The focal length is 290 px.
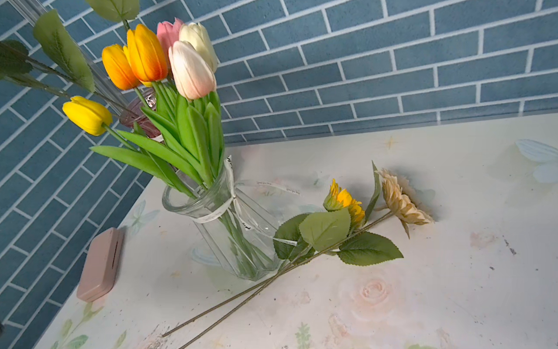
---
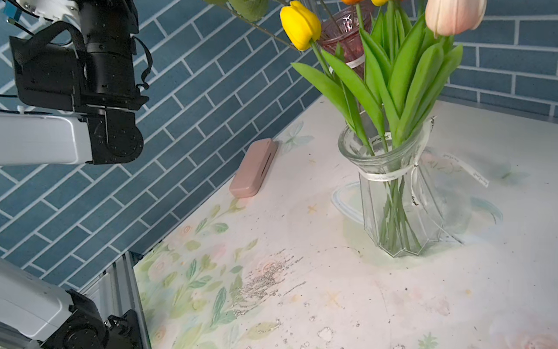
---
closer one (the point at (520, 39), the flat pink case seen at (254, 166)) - the point at (520, 39)
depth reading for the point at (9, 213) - 647 millimeters
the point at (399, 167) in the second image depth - 319 millimeters
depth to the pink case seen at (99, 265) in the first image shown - 651 millimeters
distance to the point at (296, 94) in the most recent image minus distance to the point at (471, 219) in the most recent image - 461 millimeters
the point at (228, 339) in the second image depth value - 456 millimeters
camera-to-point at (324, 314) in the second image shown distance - 405 millimeters
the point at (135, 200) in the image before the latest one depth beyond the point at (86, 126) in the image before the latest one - 498 millimeters
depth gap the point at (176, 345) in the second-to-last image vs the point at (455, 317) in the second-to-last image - 154 millimeters
